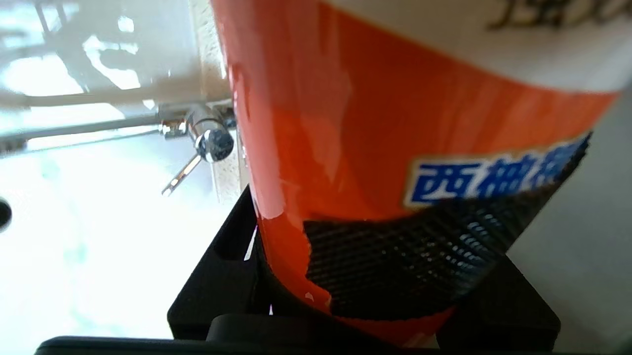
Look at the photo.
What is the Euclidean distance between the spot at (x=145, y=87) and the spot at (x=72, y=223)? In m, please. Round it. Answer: About 0.25m, straight-line.
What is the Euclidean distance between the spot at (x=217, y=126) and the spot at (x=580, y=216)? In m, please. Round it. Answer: About 0.38m, straight-line.
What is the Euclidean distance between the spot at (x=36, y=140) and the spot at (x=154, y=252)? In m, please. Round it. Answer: About 0.30m, straight-line.
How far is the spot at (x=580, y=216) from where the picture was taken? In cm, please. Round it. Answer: The camera is 29cm from the spot at (x=580, y=216).
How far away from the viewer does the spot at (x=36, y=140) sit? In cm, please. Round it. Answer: The depth is 35cm.
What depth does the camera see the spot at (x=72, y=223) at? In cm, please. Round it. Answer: About 49cm.
